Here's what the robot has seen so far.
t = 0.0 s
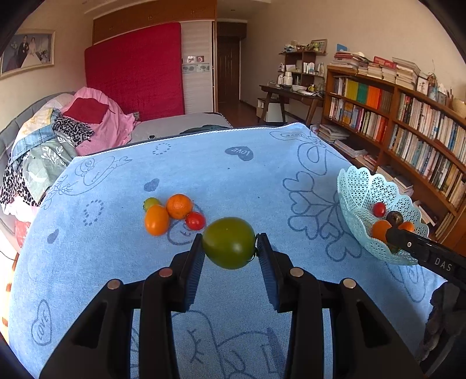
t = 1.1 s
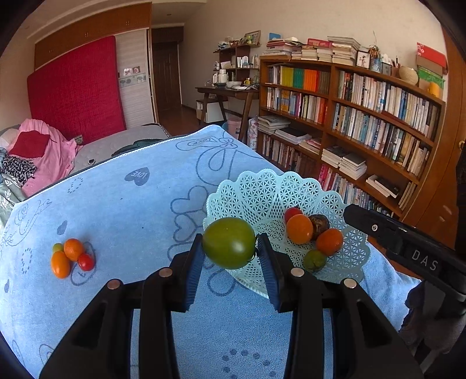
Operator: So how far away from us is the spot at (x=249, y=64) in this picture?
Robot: 175.4 cm
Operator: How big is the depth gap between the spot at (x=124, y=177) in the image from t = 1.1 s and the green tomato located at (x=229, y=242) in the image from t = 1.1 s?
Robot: 26.9 cm
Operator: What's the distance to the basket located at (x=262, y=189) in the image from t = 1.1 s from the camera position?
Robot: 28.4 cm
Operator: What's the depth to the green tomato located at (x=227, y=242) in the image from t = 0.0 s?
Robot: 10.0 cm
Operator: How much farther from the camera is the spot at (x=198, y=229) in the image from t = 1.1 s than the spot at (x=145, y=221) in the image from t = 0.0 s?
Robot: 3.4 cm
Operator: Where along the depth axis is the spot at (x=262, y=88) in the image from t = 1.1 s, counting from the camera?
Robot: 157.2 cm
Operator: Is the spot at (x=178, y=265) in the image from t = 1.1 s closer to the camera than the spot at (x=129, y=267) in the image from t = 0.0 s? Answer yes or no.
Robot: Yes
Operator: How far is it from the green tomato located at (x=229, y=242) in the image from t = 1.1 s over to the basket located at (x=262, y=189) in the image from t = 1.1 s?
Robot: 19.3 cm
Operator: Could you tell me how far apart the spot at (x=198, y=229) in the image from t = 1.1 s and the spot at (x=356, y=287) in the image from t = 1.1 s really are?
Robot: 23.0 cm
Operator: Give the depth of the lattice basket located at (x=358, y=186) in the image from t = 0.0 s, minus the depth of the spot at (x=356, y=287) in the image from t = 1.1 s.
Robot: 22.4 cm
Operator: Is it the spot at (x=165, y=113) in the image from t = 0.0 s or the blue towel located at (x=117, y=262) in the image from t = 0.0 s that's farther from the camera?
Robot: The spot at (x=165, y=113) in the image from t = 0.0 s
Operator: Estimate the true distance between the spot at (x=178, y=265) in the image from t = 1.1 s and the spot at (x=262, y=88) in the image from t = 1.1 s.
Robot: 187.2 cm
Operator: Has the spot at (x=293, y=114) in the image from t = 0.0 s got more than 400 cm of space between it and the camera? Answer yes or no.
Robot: No
